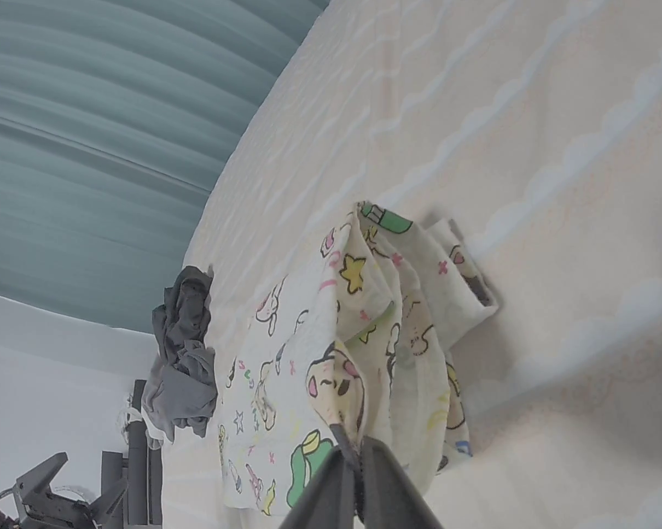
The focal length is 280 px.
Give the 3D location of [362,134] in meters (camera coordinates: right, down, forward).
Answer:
(0.032, -0.140, 0.293)

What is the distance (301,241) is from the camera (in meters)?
0.330

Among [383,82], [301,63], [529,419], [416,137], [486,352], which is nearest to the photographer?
[529,419]

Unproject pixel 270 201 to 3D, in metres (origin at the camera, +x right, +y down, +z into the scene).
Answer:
(-0.104, -0.109, 0.483)

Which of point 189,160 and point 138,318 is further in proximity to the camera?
point 138,318

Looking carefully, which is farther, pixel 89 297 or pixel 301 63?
pixel 89 297

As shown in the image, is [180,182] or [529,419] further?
[180,182]

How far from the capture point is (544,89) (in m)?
0.131

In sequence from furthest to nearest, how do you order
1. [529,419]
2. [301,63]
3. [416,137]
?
[301,63]
[416,137]
[529,419]

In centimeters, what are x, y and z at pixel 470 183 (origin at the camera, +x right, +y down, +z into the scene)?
(8.6, -5.2, 16.4)

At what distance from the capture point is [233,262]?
0.572 m

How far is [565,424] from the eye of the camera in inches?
3.18

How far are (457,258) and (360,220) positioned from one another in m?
0.061

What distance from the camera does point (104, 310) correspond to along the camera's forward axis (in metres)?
2.018

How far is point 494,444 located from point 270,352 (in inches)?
5.57

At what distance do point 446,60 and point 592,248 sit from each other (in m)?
0.210

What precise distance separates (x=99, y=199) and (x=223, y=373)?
5.579 ft

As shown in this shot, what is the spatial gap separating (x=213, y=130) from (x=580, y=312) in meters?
1.693

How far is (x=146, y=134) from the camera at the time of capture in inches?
52.07

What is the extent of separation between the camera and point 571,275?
0.101 m

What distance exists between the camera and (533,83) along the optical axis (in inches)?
5.45

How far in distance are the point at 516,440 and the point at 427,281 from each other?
0.090 m

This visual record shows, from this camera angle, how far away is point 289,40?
1.196m
